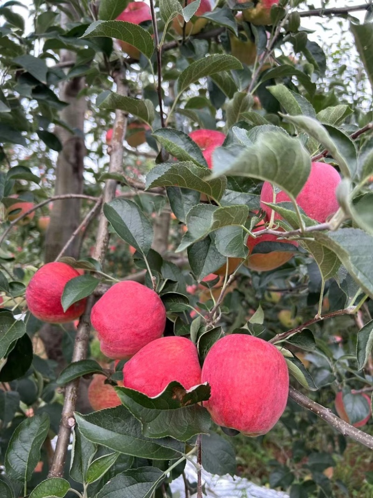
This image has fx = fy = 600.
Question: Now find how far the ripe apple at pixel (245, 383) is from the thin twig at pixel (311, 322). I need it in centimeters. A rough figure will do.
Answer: 8 cm

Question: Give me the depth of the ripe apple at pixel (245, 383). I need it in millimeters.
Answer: 473 mm

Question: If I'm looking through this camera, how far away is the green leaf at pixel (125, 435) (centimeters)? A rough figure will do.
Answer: 47 cm

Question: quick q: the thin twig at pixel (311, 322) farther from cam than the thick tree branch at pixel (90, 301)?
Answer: no

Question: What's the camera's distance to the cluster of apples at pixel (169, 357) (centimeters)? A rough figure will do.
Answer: 50 cm

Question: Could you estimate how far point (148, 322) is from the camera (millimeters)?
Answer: 565 mm

